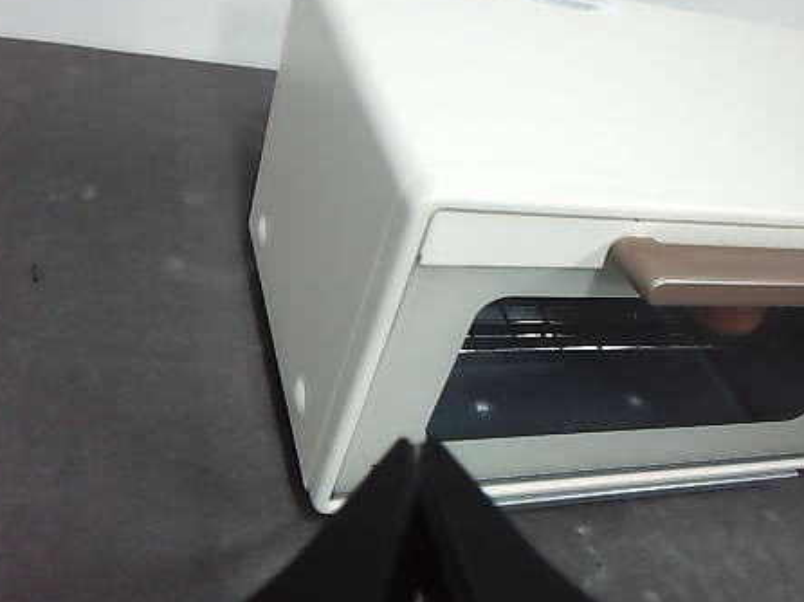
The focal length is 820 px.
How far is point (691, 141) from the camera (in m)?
0.344
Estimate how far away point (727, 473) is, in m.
0.455
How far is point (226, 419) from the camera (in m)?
0.428
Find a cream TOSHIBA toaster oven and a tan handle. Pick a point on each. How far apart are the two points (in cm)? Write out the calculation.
Cream TOSHIBA toaster oven: pixel (604, 244), depth ~ 29.7 cm
Tan handle: pixel (671, 274), depth ~ 28.6 cm
Difference across the image ~ 2.3 cm
Depth difference = 29.7 - 28.6 = 1.1 cm
Total distance = sqrt(difference across the image**2 + depth difference**2) = sqrt(2.3**2 + 1.1**2) = 2.5 cm
